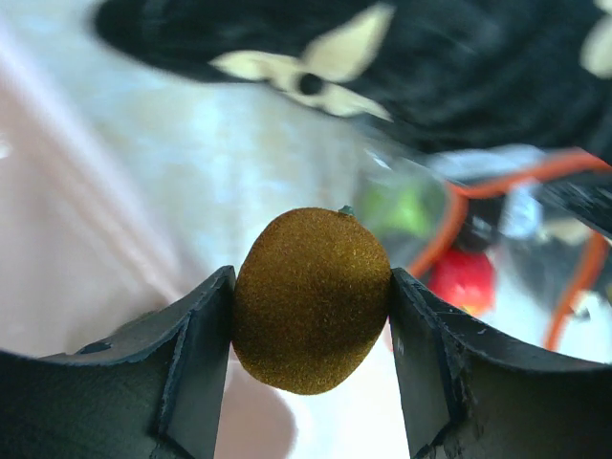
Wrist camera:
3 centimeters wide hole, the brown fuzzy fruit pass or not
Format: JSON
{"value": false}
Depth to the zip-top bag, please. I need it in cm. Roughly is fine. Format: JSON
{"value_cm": 32}
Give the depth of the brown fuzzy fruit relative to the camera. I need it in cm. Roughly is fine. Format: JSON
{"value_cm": 12}
